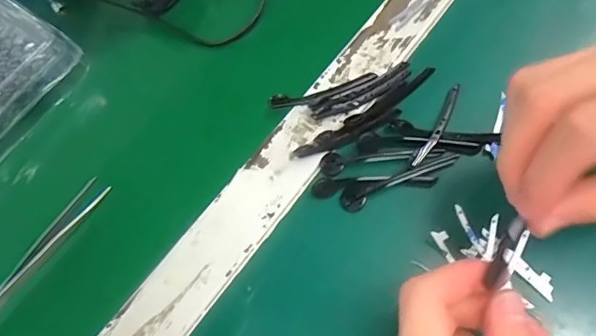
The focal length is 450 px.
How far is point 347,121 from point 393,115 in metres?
0.030

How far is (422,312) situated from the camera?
0.175m

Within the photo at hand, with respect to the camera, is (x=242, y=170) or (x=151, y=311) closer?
(x=151, y=311)

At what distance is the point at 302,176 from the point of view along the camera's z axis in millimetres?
276

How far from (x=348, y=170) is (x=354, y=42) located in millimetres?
103

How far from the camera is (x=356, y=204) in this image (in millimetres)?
265

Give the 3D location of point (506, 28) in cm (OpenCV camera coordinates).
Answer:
(18.6, -12.4, 39.7)

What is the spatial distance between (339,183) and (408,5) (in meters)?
0.152

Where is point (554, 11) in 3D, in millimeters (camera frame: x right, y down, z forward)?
(214, -131, 372)

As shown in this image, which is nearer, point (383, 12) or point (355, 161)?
point (355, 161)

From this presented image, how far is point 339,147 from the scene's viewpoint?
27.9 cm

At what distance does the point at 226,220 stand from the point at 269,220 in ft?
0.086

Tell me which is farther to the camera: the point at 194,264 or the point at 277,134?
the point at 277,134

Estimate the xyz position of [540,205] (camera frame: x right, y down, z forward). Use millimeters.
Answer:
(103, 16, 189)

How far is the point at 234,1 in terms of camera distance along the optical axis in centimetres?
38.7

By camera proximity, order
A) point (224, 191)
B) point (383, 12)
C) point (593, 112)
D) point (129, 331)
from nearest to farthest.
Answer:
point (593, 112) < point (129, 331) < point (224, 191) < point (383, 12)

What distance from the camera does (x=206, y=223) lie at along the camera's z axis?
0.880ft

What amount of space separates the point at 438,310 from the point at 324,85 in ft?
0.573

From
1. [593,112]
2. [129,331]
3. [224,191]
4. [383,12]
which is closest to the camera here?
[593,112]

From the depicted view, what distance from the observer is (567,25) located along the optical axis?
0.374m

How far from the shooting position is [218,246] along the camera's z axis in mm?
261

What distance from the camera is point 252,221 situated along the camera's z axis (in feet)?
0.871

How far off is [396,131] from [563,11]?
0.689 feet
